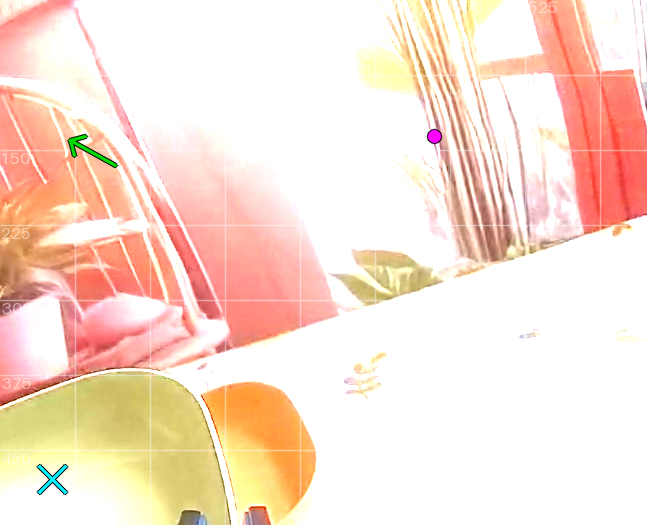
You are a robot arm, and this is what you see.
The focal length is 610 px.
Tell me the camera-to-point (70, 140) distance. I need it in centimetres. 52.6 centimeters
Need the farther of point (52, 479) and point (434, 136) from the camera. Point (434, 136)
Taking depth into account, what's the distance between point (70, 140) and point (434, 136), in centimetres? 33.7 centimeters
